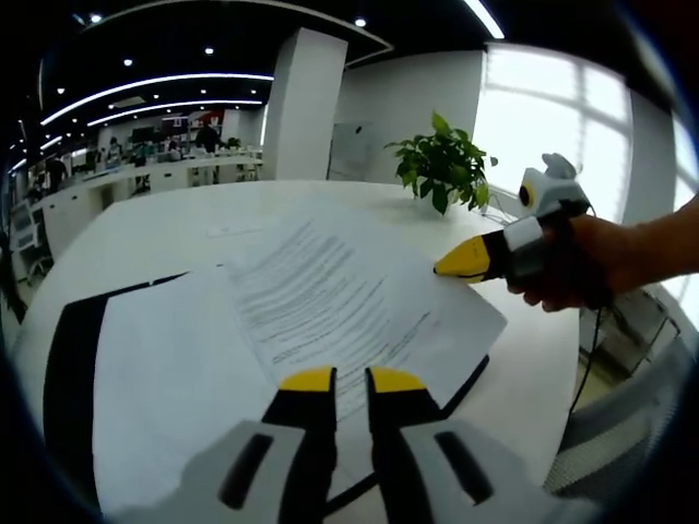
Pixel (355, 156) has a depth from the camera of 318.6 cm.
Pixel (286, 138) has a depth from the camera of 239.5 cm.
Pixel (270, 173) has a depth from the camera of 264.1 cm.
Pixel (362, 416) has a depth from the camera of 13.8 cm.
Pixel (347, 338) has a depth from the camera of 20.5 cm.
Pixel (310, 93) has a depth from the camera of 224.1 cm.
